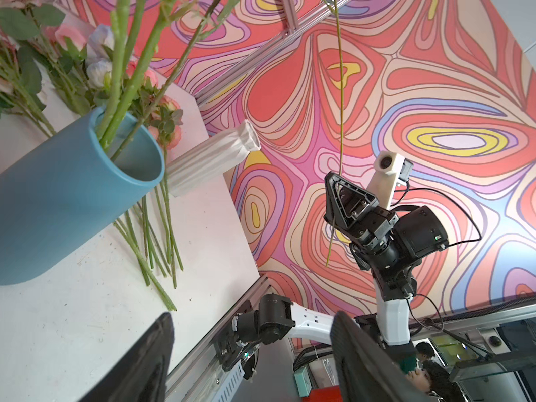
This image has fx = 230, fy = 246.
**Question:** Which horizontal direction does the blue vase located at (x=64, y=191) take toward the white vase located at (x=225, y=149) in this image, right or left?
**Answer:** right

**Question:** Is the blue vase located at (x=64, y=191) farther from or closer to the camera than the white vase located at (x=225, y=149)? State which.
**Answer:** closer

